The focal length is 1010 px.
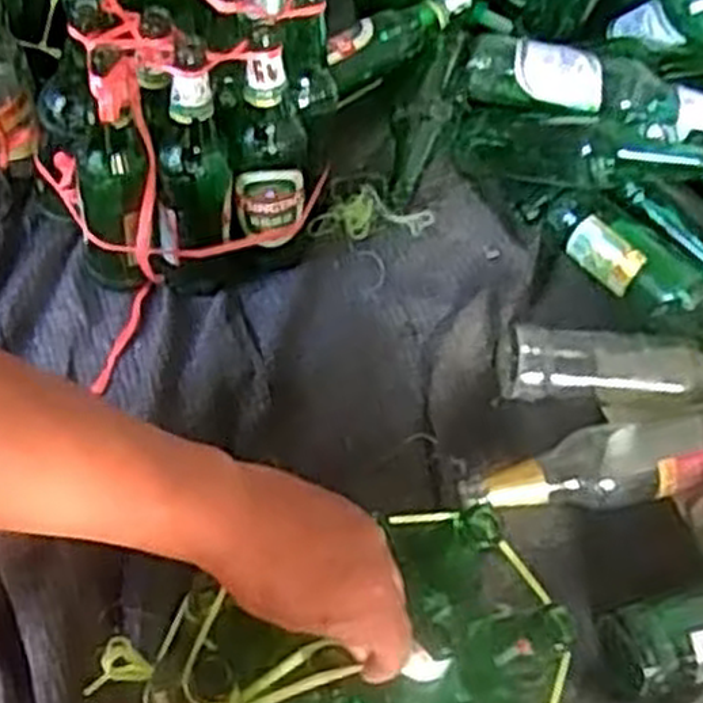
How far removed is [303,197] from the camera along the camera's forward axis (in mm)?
909

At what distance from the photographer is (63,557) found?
2.706 feet

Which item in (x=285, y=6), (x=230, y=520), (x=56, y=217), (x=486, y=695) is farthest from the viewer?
(x=56, y=217)

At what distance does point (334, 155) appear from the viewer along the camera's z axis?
1067mm

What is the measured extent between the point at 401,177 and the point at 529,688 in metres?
0.50

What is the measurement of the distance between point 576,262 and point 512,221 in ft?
0.24

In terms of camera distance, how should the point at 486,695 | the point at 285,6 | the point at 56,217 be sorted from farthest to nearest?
the point at 56,217, the point at 285,6, the point at 486,695

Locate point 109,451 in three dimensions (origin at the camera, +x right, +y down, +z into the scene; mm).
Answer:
(-112, 46, 461)

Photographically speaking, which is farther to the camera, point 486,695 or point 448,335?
point 448,335

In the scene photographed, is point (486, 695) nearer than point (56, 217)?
Yes

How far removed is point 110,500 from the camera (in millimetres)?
468

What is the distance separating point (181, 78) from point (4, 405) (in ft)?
1.40

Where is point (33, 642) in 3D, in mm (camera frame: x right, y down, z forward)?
(-249, 226, 783)

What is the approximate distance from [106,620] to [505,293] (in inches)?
18.72

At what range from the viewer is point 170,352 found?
2.969 feet

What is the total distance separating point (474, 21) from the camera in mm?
1115

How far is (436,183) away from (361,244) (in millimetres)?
109

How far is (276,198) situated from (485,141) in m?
0.28

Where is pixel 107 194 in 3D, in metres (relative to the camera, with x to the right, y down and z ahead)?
(-0.211, -0.136, 0.847)

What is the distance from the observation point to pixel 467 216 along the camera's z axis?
104.2 cm

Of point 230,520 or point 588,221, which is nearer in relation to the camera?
point 230,520

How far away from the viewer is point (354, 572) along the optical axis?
1.787 ft

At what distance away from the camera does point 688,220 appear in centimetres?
105.7
